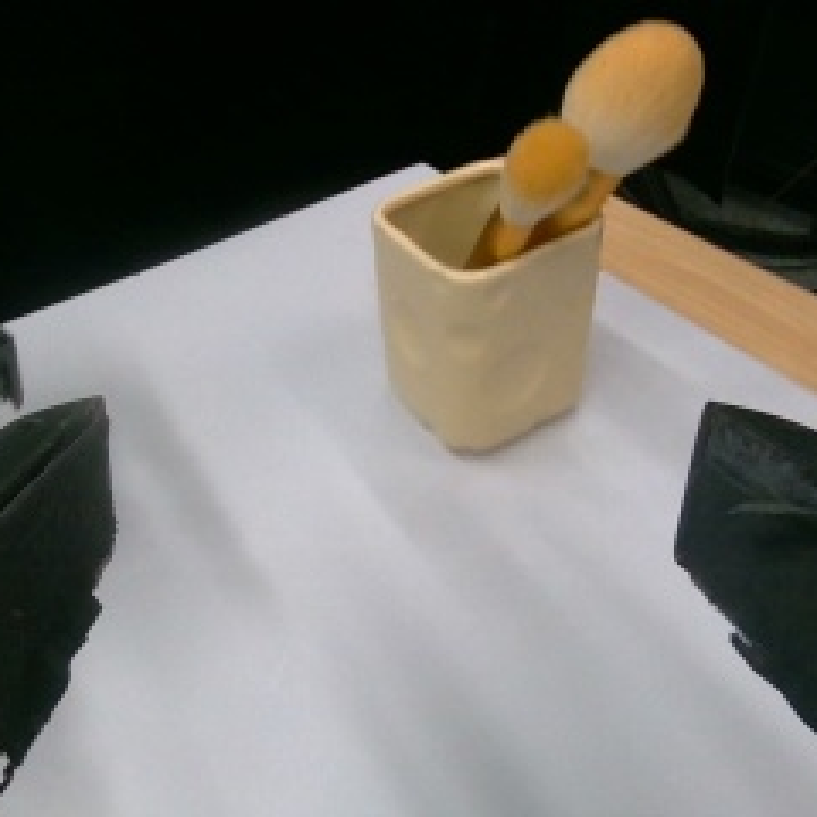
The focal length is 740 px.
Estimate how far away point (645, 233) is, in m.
0.513
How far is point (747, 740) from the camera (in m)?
0.255
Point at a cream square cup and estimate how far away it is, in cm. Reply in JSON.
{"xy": [485, 328], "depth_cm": 30.5}
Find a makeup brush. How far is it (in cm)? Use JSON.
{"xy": [546, 161], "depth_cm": 25.0}
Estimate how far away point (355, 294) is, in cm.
47.9
